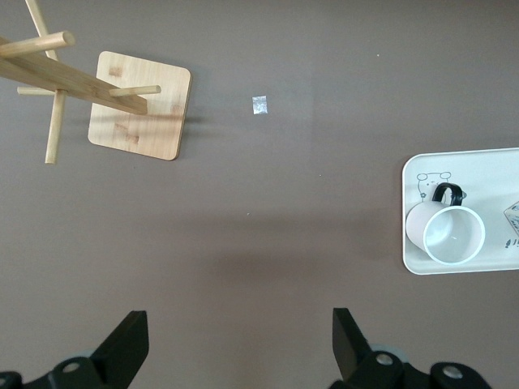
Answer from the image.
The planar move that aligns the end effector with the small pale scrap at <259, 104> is six millimetres right and one hundred eighty-eight millimetres up.
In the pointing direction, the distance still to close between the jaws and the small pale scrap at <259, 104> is three hundred ninety millimetres.
